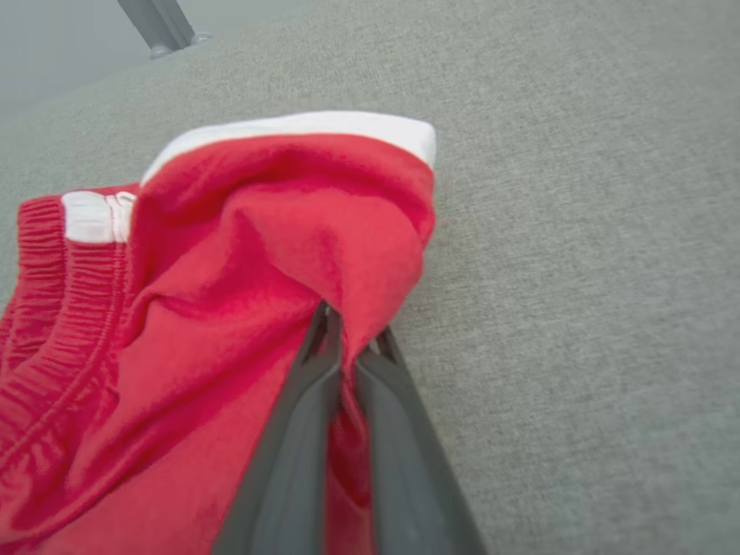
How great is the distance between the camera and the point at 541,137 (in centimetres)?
16.9

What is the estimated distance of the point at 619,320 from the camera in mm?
131

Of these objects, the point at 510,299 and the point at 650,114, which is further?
the point at 650,114

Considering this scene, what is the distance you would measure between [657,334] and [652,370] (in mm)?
12

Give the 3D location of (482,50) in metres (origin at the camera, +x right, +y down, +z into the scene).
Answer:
(0.058, -0.117, 0.201)

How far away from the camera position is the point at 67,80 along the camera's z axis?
535mm

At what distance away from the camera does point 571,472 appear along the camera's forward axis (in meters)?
0.116

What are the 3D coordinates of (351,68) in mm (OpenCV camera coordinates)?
(-11, -116, 210)

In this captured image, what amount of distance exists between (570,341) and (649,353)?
23 mm

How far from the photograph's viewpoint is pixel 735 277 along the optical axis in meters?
0.133

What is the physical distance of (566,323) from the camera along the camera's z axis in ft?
0.436

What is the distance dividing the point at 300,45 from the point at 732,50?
0.719ft

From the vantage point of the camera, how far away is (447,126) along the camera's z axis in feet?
0.583

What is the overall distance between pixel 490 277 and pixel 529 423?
5.0 cm

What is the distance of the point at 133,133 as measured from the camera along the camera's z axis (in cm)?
21.5

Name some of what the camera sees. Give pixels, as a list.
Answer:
- smaller red garment (209, 309)

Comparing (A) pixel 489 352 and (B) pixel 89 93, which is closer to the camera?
(A) pixel 489 352

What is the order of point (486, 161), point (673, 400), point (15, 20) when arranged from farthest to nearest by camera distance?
1. point (15, 20)
2. point (486, 161)
3. point (673, 400)
